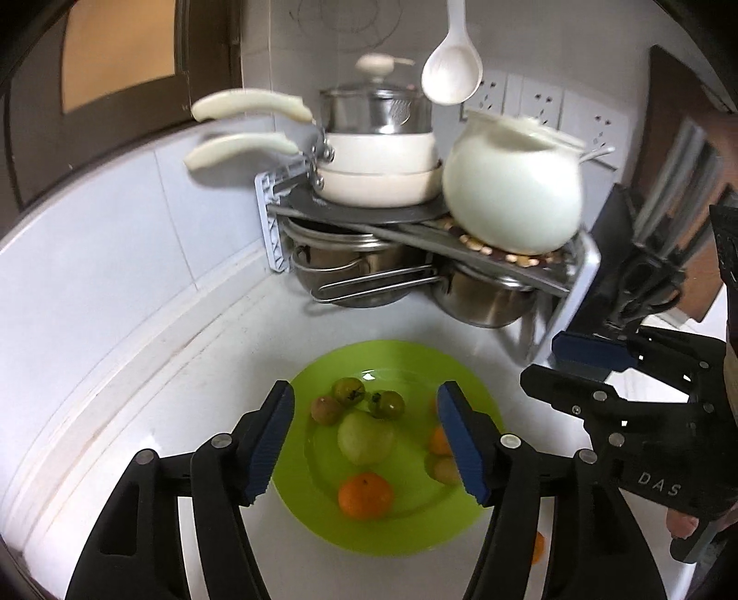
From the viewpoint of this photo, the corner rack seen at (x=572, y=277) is 0.218 m away.
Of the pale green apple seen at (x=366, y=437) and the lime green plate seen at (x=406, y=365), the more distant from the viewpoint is the lime green plate.
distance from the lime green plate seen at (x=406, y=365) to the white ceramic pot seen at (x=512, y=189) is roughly 0.203 m
